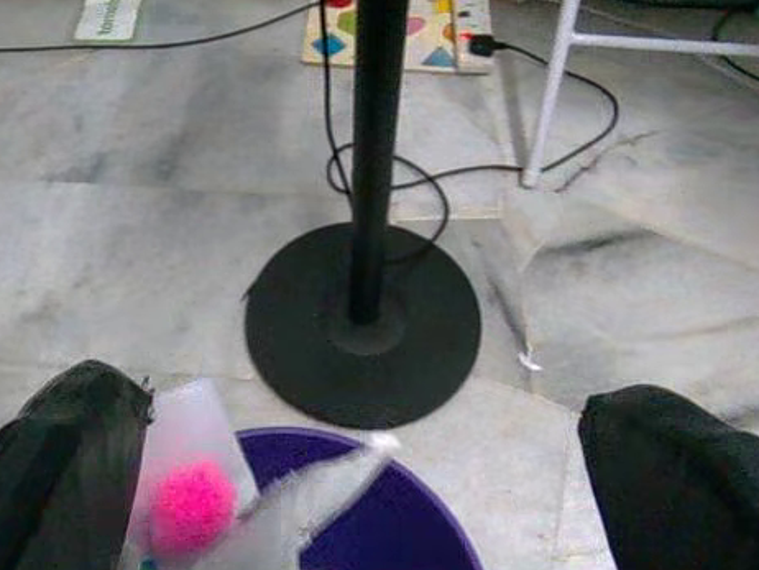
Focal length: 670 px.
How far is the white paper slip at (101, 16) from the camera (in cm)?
110.9
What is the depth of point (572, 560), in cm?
71.4
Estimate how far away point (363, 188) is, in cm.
61.3
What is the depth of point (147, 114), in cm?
97.9
